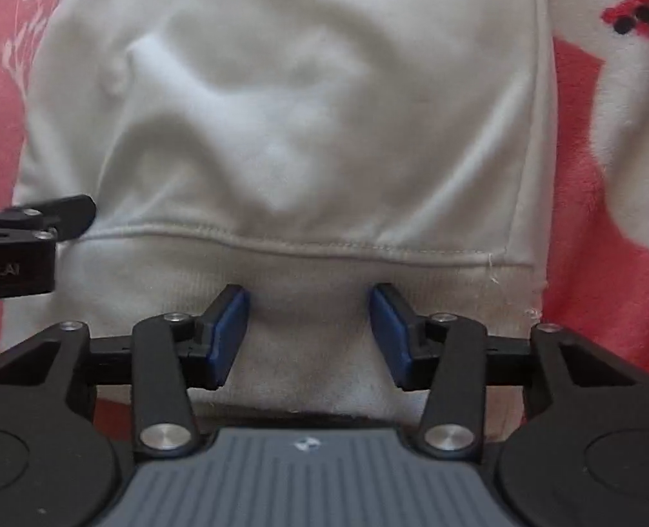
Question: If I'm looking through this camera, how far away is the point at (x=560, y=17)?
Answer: 16.6 cm.

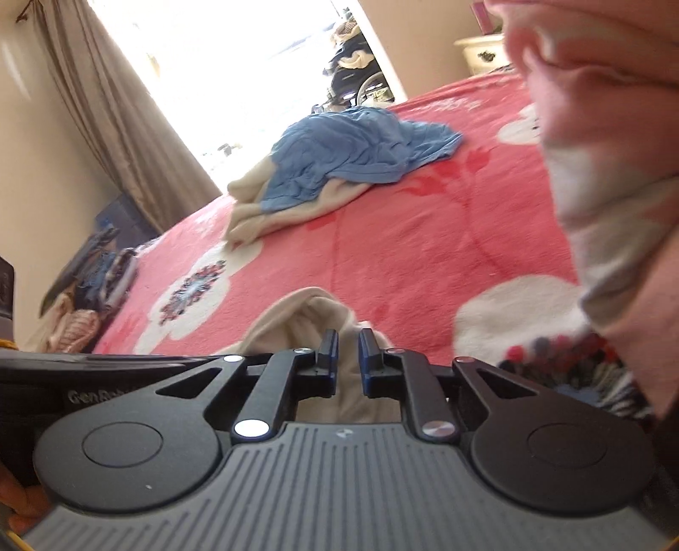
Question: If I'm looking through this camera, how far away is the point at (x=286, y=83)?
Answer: 269.4 cm.

